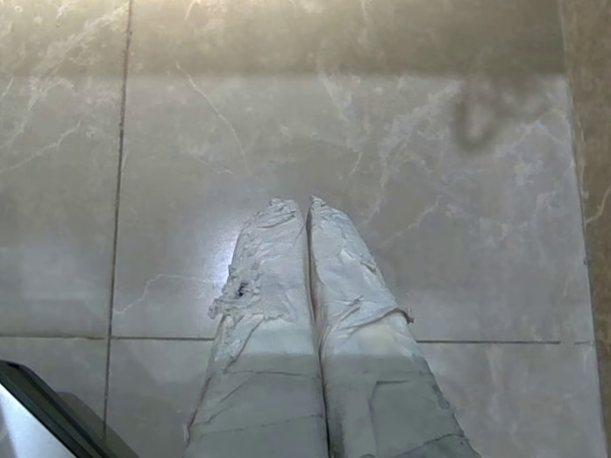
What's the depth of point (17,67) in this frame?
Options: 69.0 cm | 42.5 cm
69.0 cm
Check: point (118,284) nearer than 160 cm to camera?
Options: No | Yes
Yes
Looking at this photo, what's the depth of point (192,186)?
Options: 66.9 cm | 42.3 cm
66.9 cm
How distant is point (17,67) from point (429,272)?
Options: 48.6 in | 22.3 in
22.3 in
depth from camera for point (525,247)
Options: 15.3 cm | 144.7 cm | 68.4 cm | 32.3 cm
68.4 cm
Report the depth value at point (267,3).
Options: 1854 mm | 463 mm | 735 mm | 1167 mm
735 mm
